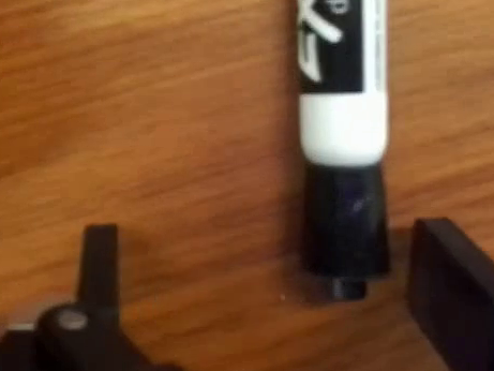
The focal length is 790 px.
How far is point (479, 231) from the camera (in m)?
0.180
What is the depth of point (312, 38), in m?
0.166
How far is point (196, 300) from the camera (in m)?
0.185
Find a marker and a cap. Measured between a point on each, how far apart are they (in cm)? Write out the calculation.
Marker: at (346, 110), depth ~ 16.5 cm
Cap: at (346, 252), depth ~ 17.0 cm
Gap in the image plane ~ 3.0 cm
Depth gap = 17.0 - 16.5 = 0.5 cm
Total distance = sqrt(gap in the image plane**2 + depth gap**2) = sqrt(3.0**2 + 0.5**2) = 3.0 cm
